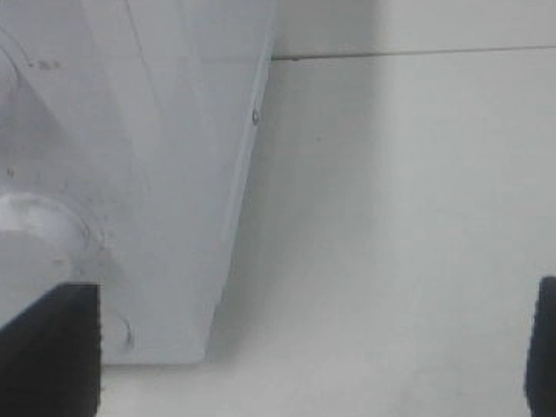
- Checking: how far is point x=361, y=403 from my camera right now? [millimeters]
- ~350 mm
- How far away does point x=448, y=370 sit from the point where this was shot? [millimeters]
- ~355 mm
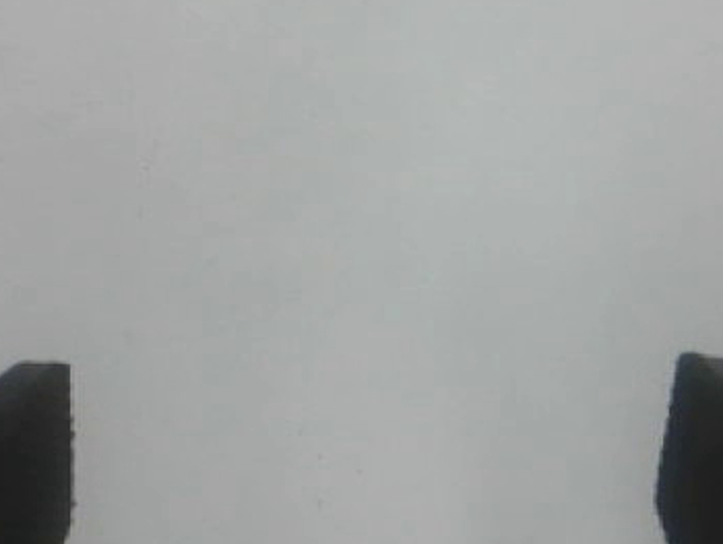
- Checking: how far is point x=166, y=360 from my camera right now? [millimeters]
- ~369 mm
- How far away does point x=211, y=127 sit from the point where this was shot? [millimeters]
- ~421 mm
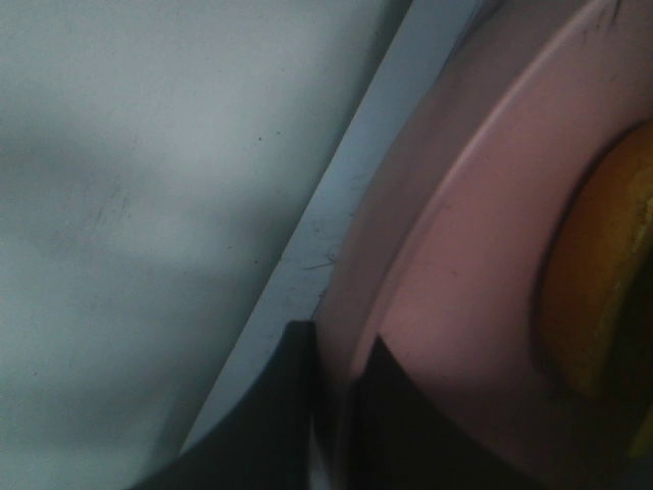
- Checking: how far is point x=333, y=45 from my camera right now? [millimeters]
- ~177 mm
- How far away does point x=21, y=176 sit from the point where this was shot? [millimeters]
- ~135 mm
